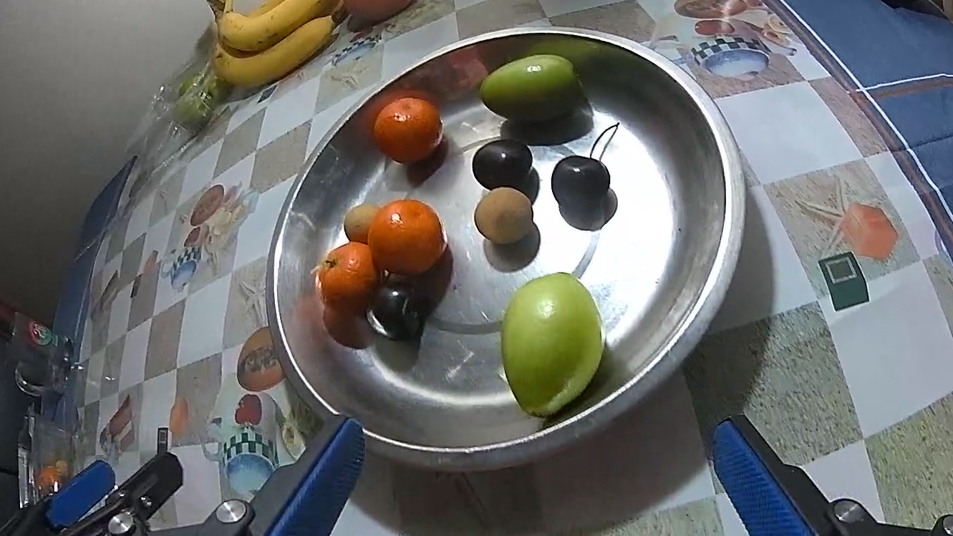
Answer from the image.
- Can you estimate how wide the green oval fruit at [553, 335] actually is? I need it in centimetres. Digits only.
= 3.8
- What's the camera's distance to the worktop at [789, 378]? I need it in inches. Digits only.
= 6.0
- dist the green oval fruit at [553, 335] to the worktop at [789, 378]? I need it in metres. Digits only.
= 0.098
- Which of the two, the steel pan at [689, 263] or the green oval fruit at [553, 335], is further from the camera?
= steel pan
